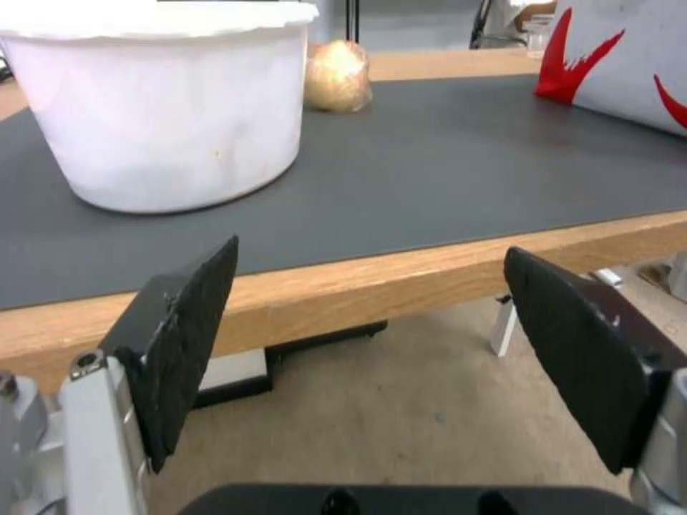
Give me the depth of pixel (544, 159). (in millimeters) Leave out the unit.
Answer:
330
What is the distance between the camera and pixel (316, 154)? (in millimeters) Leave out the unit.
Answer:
335
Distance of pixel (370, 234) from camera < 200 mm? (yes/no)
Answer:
No.
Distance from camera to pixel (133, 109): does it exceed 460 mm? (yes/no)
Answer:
No.
